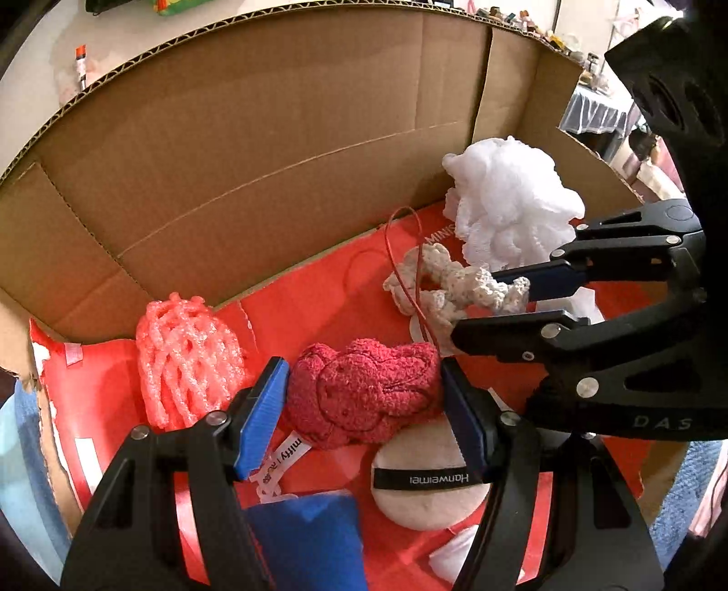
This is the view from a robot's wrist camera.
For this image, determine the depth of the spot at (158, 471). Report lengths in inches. It's about 1.9 inches away.
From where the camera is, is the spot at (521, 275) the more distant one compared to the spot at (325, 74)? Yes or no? Yes
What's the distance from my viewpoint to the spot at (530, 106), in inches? Approximately 5.9 inches.
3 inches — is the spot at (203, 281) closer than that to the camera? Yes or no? No
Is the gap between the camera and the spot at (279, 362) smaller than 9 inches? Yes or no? Yes
